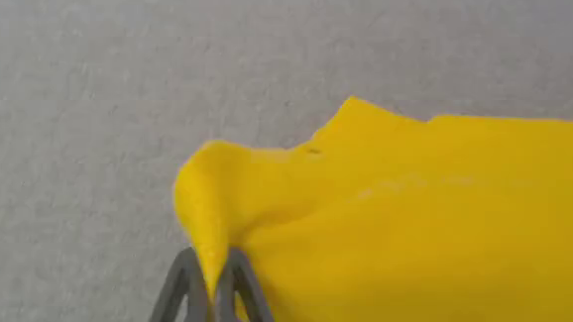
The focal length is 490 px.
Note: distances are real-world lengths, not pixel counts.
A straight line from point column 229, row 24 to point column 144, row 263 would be 15 centimeters long.
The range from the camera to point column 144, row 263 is 18 centimeters.
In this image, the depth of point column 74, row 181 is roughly 20 centimeters.
